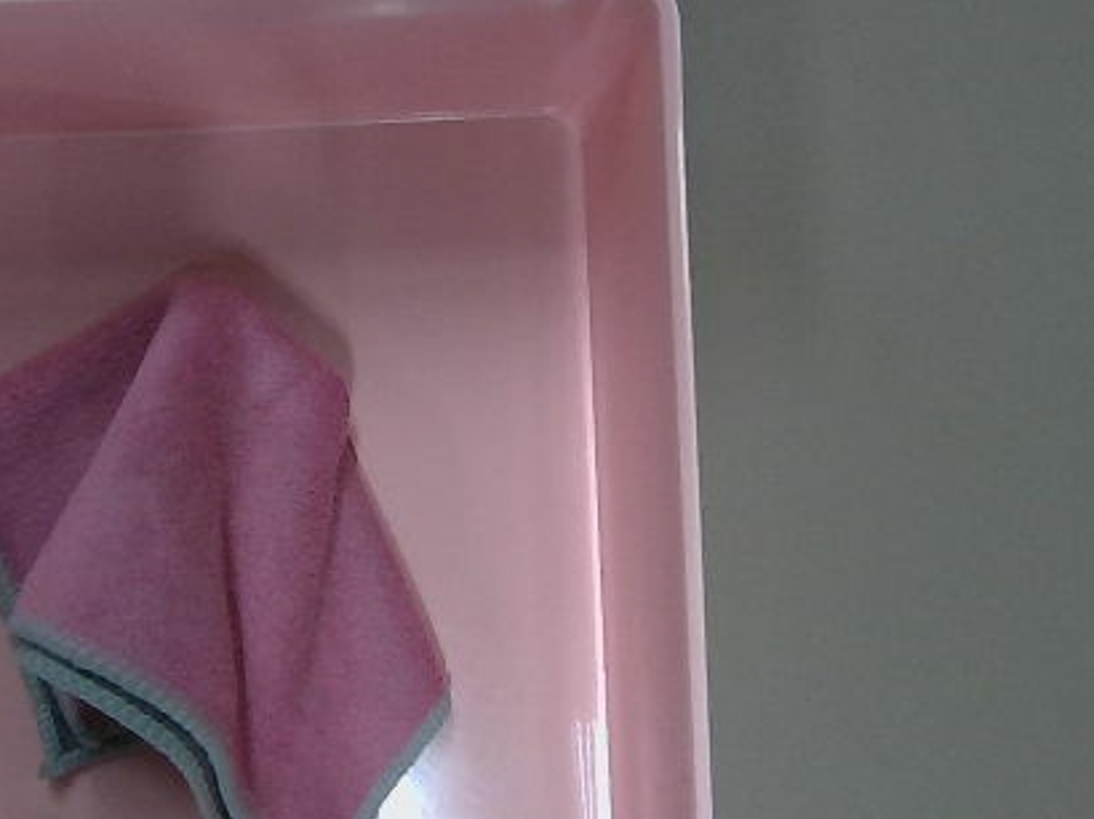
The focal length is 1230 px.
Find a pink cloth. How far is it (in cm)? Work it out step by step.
Position in the image: (158, 497)
Endpoints: (24, 669), (384, 527)
Size in the image = √((384 − 24)² + (669 − 527)²) = 387 px
Actual size ≈ 11.0 cm
Depth = focal length × actual size / size in the image = 1230 × 11.0 / 387 = 35.0 cm
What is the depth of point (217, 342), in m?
0.344
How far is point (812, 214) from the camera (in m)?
0.372
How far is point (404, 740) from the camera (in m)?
0.365
